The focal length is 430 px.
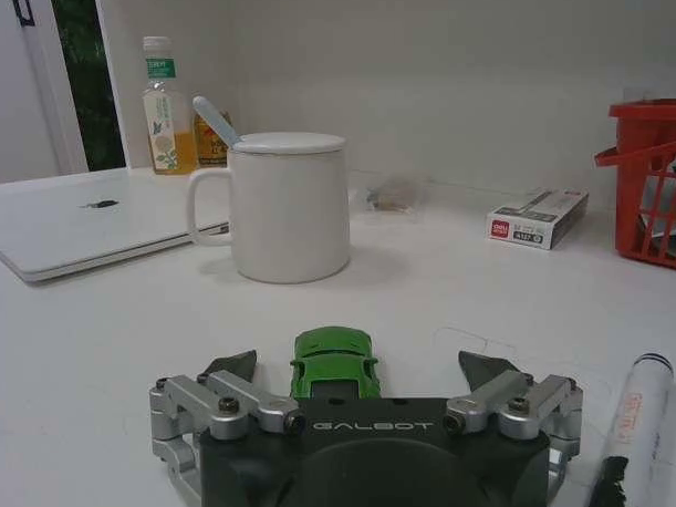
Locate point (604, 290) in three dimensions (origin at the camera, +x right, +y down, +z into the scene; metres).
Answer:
(0.182, 0.025, 0.294)

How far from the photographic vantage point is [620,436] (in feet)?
0.50

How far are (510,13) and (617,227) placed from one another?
0.30m

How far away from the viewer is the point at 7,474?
157 millimetres

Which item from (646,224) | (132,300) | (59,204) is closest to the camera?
(132,300)

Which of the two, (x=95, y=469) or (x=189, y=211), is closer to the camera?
(x=95, y=469)

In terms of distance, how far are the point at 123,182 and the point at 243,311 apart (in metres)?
0.41

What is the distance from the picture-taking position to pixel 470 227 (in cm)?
42.8

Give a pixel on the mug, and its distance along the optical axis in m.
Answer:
[287, 209], 0.290 m

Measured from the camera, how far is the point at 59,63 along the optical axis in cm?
184.5

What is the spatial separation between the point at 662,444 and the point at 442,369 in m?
0.09

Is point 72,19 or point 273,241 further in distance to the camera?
point 72,19

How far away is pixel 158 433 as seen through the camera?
158 millimetres

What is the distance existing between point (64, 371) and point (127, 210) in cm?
26.6

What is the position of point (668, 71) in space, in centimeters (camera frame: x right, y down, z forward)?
(32.0, -17.6, 42.1)

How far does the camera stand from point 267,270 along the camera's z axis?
30.5cm

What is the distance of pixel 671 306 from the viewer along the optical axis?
27.2 centimetres

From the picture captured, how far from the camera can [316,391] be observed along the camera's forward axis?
0.17 meters
